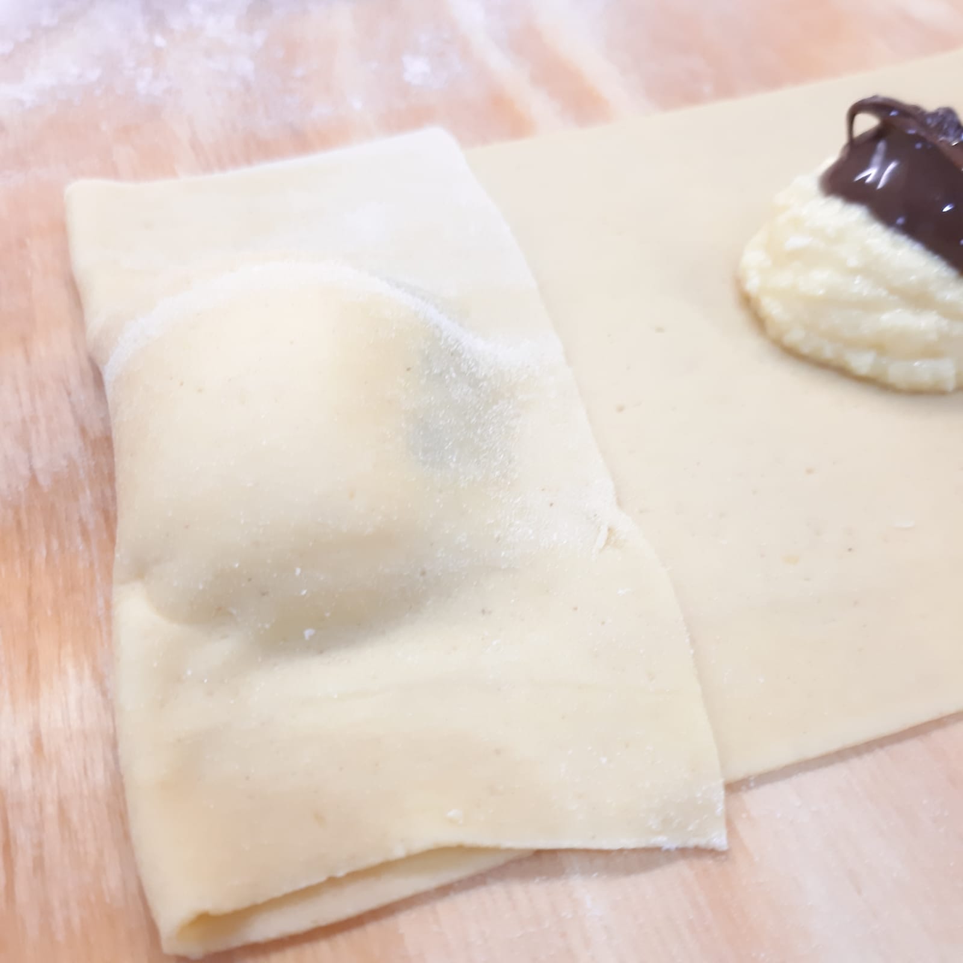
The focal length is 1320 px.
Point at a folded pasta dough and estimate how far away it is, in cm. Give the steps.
Position in the image: (362, 553)
Edge pixels: (258, 171), (455, 876)
Size in the image = √((455 − 258)² + (876 − 171)²) = 732 px
Real size ≈ 11.5 cm
Distance from the camera = focal length × real size / size in the image = 1320 × 11.5 / 732 = 20.7 cm
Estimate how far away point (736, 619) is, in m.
0.22
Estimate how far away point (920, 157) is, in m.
0.24
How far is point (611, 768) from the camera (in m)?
0.20
